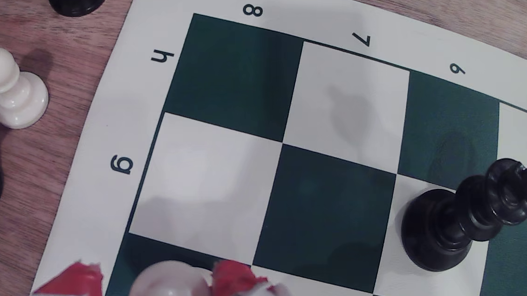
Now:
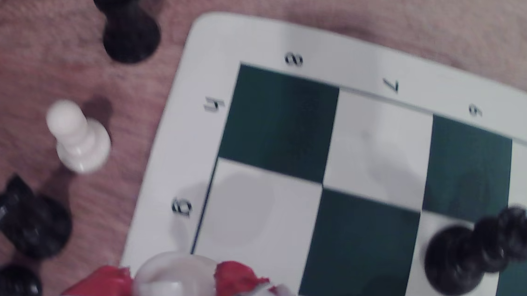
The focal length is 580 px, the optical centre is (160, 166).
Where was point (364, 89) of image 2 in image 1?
[331, 43]
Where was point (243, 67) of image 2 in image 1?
[196, 18]
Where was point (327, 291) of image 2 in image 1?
[287, 261]
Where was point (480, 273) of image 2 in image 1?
[466, 241]
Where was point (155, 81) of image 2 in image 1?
[100, 33]
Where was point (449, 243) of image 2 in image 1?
[429, 209]
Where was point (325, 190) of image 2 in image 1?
[285, 148]
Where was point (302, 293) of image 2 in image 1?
[258, 264]
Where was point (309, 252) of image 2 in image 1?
[267, 217]
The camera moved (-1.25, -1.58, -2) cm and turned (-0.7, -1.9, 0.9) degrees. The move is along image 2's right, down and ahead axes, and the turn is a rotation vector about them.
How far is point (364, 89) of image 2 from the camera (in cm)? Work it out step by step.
Same point in image 1: (331, 43)
Lens distortion: too large to triangulate
Depth ≈ 19.5 cm
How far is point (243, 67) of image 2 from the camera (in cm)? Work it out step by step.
Same point in image 1: (196, 18)
Lens distortion: too large to triangulate
Depth ≈ 20.3 cm
